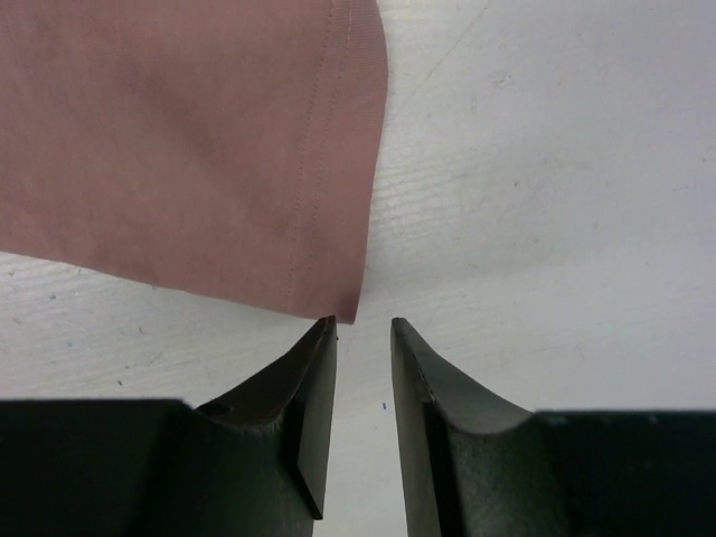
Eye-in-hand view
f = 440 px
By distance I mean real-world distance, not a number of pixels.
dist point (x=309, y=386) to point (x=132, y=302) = 10.4 cm
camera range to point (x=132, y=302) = 16.1 cm
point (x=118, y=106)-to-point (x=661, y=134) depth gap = 4.2 cm
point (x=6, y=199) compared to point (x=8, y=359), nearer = point (x=6, y=199)
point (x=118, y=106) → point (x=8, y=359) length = 10.4 cm
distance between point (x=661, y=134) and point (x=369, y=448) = 18.9 cm
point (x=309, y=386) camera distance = 8.9 cm
